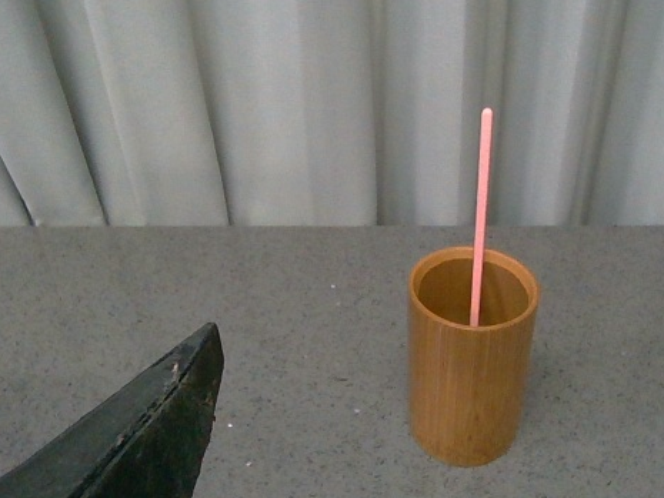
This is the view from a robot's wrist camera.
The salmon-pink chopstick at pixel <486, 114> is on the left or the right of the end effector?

Right, judging by the image.

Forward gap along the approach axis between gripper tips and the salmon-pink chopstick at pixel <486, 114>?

Roughly 28.3 centimeters.

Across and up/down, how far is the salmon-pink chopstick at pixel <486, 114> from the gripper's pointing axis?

The gripper should go 4.9 centimeters to the right and 6.4 centimeters down.

